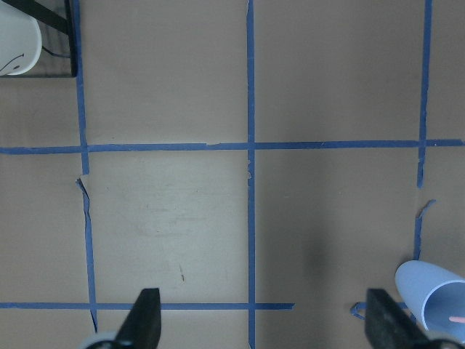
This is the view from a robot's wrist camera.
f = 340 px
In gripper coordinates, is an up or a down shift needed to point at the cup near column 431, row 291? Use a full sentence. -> For pointing at the cup near column 431, row 291, the required vertical shift in gripper coordinates is down.
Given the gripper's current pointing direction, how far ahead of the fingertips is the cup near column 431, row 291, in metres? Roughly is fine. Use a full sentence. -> The axial distance from the jaws to the cup near column 431, row 291 is 0.22 m.
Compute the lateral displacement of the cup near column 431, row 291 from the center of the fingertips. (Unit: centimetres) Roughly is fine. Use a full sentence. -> Seen from the wrist camera, the cup near column 431, row 291 is offset from the fingertips by 22 cm right.
